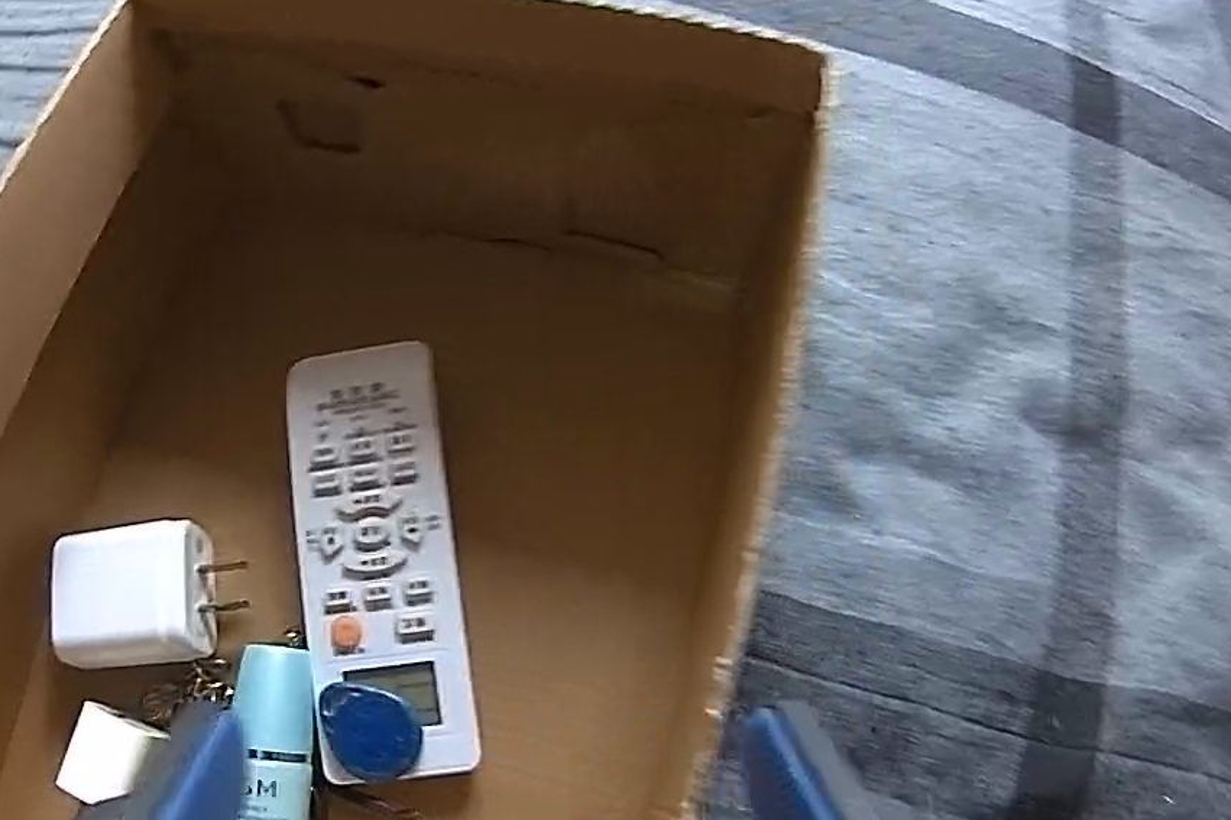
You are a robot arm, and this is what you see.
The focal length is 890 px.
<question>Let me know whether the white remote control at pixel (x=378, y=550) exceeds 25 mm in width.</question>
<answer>yes</answer>
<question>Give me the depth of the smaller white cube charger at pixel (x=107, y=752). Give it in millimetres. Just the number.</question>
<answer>239</answer>
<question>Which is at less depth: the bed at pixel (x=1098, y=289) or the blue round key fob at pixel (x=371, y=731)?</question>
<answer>blue round key fob</answer>
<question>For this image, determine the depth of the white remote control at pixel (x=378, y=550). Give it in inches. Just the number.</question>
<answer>10.2</answer>
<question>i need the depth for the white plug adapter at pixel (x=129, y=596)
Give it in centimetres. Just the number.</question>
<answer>25.2</answer>
